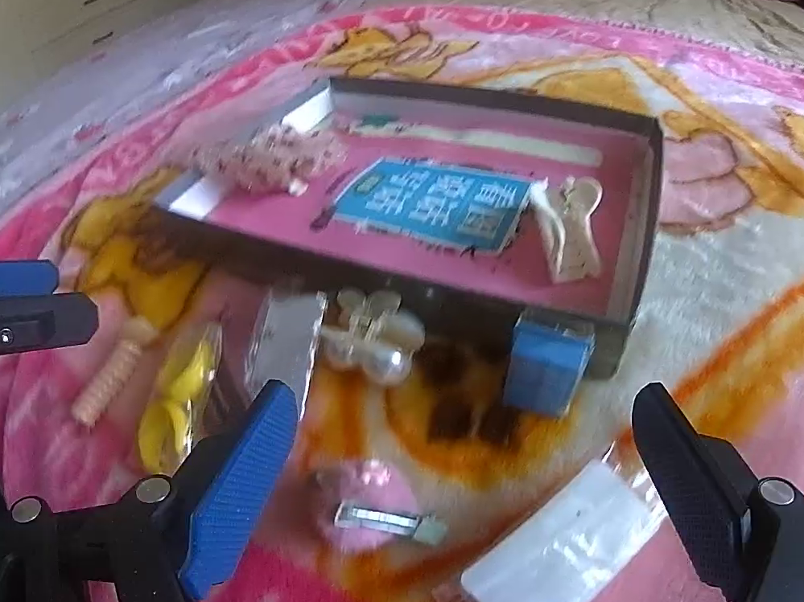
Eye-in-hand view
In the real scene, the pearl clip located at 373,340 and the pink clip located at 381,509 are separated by 7.7 centimeters, point to point.
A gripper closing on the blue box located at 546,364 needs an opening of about 3.0 centimeters.
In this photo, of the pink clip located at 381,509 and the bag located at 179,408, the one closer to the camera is the pink clip.
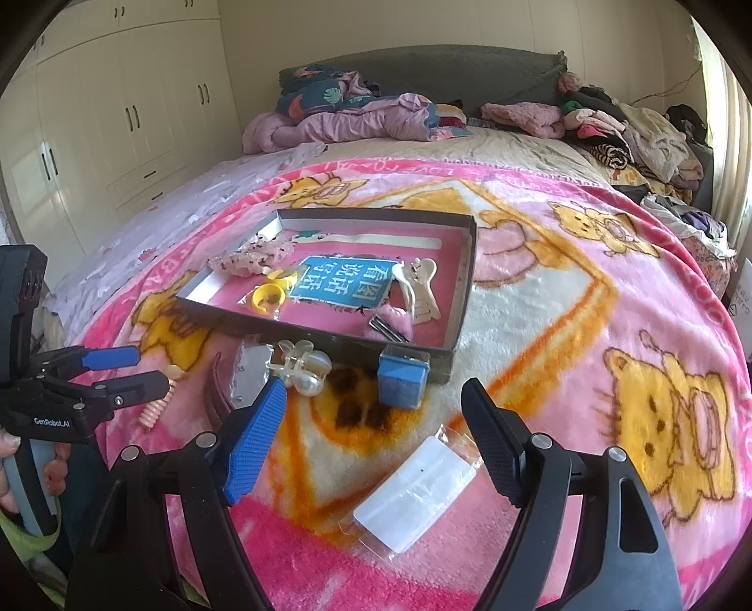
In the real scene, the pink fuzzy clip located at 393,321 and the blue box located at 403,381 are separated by 5.8 centimeters, point to point.
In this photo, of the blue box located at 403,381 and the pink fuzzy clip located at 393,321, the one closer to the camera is the blue box.
